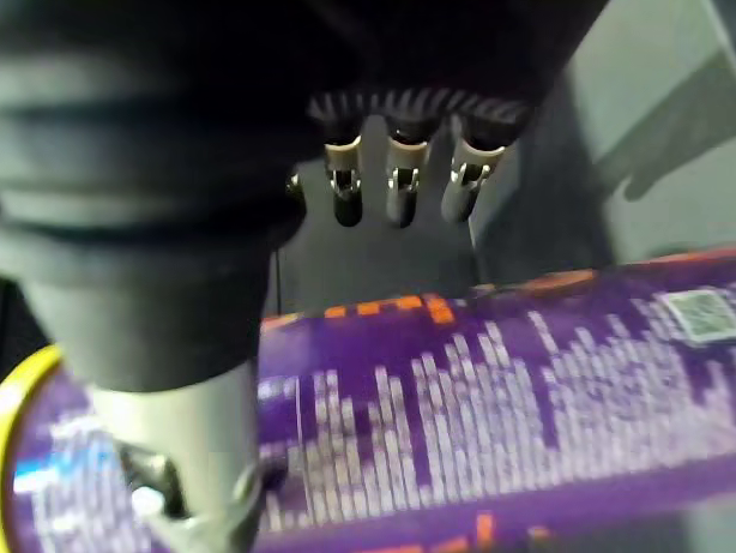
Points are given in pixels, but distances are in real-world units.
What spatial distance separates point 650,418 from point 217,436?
0.092 m

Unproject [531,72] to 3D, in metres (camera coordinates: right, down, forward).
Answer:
(0.030, -0.038, 0.071)

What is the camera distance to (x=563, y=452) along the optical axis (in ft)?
0.268

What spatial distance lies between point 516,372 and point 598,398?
1.9cm

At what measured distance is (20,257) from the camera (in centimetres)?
4.4

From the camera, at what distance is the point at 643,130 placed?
18.2 cm

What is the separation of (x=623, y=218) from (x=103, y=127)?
0.737 ft

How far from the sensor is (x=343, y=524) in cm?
7.7

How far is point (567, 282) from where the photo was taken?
10.2cm

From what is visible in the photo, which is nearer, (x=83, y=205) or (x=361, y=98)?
(x=83, y=205)

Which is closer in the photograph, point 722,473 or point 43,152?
point 43,152

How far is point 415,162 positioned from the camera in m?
0.150

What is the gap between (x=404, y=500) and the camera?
78 millimetres

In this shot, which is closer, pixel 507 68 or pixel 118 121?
pixel 118 121

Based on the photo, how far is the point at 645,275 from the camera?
10.0 cm

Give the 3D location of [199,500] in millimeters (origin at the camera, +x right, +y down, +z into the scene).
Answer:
(-31, 41, 64)

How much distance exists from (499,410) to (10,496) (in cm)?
11.2

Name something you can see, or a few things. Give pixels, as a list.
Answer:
- can (482,389)
